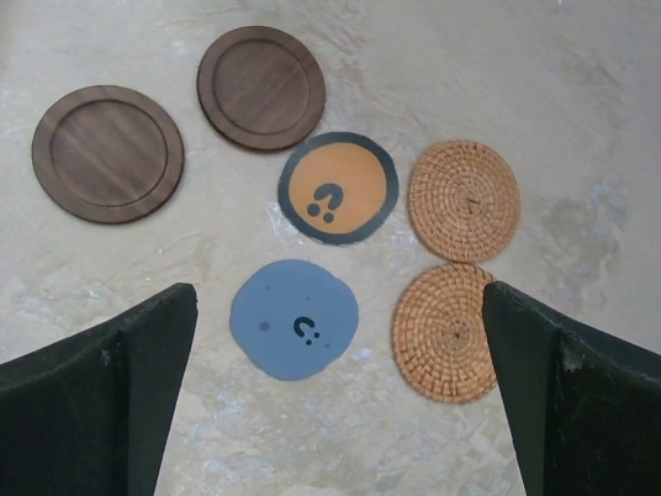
1. Measured from the dark brown coaster at (107, 147), is the smooth blue-grey coaster at (294, 314) up or down in the camera frame?
down
2. In which horizontal direction must the dark brown coaster at (107, 147) be translated to be centred in the frame?
right
3. Does the smooth blue-grey coaster at (294, 314) measure over 0.06m across? (Y/N)
Y
4. Looking through the camera, how would the smooth blue-grey coaster at (294, 314) have to move, left/right, up/down and forward/back, to end up at the tan woven coaster at (439, 343)? I need it in meters. Use signs: + is left and down and forward.
-0.108, +0.027, +0.027
